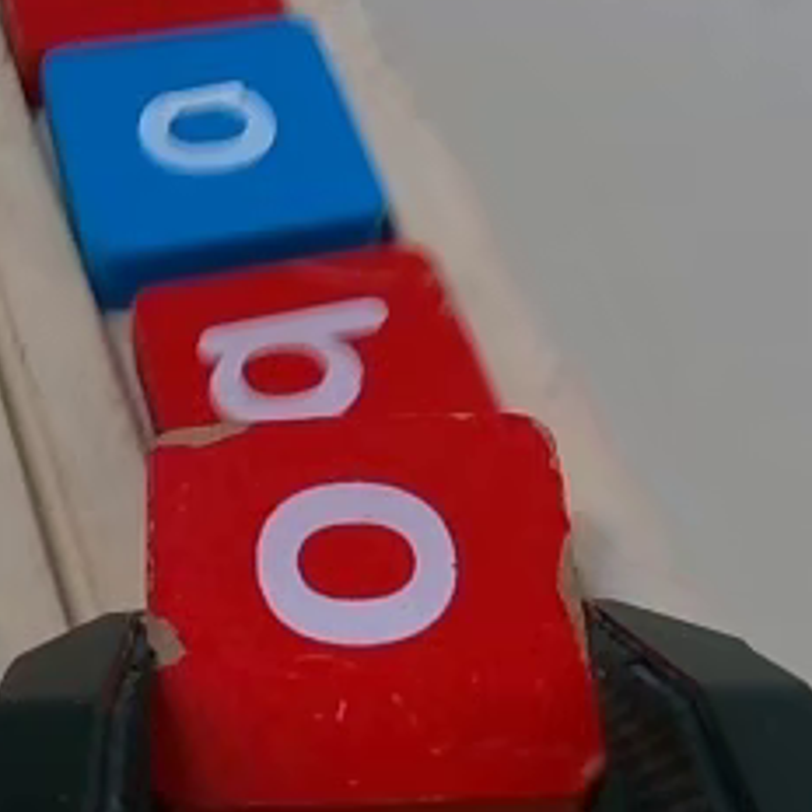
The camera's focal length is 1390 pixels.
The span of the blue block from edge to edge is 3cm.
Along the camera's viewing axis, the blue block is 13cm out.
